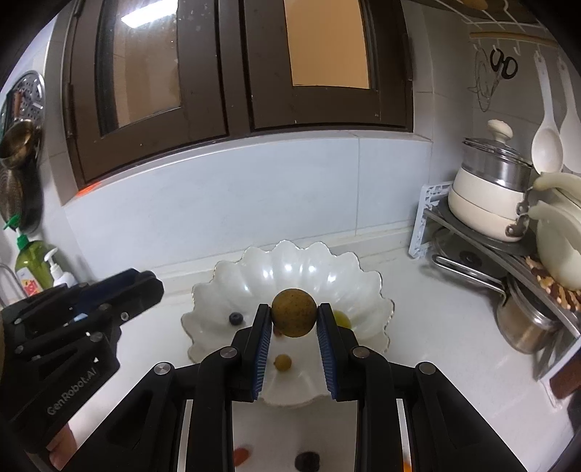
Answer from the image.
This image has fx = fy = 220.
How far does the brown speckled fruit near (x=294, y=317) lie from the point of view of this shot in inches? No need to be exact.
Somewhere near 4 inches.
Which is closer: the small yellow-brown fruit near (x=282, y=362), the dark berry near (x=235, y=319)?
the small yellow-brown fruit
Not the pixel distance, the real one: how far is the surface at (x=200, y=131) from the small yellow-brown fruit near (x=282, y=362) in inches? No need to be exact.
15 inches or so.
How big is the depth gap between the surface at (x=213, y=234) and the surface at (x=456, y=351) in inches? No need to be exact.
My estimate is 5 inches.
